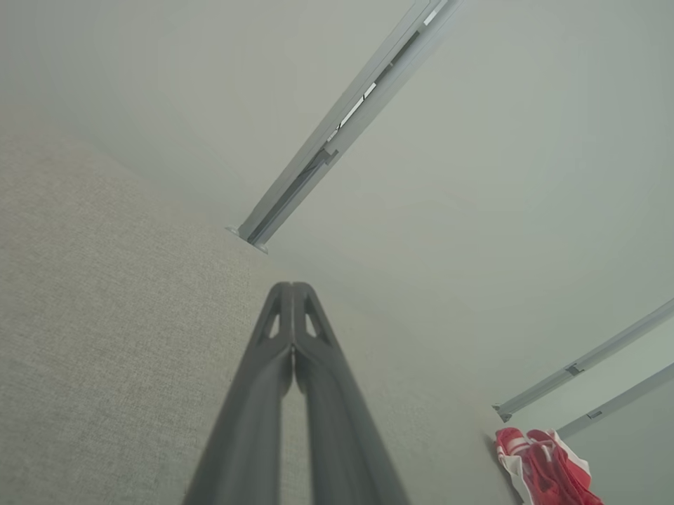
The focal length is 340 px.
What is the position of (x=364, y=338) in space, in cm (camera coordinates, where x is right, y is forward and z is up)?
(3.6, 46.5, -11.6)

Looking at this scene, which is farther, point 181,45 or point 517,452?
point 181,45

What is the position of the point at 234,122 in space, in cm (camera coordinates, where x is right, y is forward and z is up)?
(-18.9, 63.1, 24.1)

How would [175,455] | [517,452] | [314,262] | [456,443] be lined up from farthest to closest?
[314,262], [517,452], [456,443], [175,455]

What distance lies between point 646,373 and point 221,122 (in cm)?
134.1

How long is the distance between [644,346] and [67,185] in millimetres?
1450

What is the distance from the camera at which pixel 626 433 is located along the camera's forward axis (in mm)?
1033

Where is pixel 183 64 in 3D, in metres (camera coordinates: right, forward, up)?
(-0.261, 0.570, 0.321)

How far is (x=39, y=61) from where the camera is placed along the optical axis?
52.2cm

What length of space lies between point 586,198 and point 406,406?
2.323 feet

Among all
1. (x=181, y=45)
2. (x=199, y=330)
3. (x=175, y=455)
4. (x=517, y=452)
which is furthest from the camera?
(x=181, y=45)

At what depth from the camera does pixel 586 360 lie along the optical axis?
3.623 ft

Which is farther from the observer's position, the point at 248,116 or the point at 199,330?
the point at 248,116

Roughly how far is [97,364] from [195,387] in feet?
0.21

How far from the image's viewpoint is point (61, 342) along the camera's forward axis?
0.586ft

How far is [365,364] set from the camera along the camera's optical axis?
41.1 centimetres

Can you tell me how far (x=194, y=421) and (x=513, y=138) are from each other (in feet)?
2.55

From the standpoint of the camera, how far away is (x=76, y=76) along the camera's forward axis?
54.3 centimetres

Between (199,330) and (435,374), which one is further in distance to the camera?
(435,374)

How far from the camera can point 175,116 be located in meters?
0.60

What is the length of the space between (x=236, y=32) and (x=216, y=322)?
0.52 meters

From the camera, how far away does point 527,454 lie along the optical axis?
1.562ft

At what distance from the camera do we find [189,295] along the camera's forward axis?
28.2 cm
